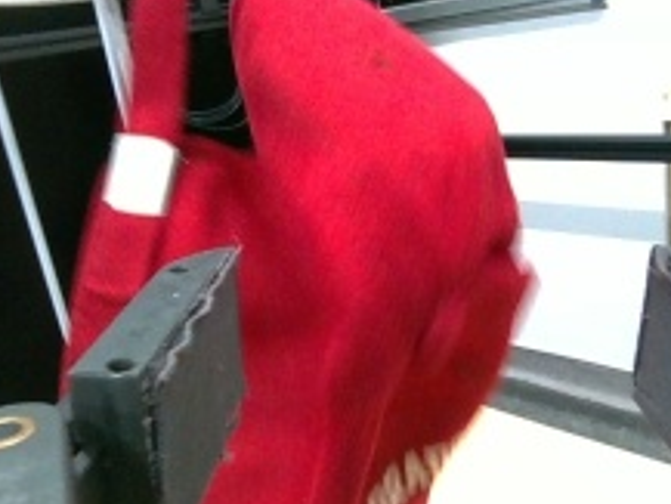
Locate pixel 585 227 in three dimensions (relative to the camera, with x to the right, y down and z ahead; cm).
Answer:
(55.6, -5.5, 145.1)

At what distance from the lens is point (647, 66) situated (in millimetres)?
1269

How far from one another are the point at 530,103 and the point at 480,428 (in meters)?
1.03

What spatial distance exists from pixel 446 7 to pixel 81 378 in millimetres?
1556

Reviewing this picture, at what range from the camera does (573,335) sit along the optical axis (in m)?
1.56

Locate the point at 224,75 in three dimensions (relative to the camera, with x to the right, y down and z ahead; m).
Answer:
(-0.241, -0.388, 1.498)

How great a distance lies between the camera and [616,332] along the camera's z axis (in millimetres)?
1484

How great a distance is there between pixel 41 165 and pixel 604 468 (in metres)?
1.11

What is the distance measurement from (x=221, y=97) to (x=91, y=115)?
0.30 meters

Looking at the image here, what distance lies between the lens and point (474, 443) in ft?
1.92

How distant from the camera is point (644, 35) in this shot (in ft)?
4.12

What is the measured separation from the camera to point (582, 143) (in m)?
1.10

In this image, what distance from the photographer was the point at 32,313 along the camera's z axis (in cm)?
130.6

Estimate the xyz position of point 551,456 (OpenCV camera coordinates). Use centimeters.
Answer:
(18.1, 17.0, 54.8)

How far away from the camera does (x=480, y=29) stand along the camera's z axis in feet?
4.88

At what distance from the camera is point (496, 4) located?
55.57 inches

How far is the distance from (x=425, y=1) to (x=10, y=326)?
3.619ft

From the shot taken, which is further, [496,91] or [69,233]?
[496,91]

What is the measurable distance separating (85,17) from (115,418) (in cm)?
135.4
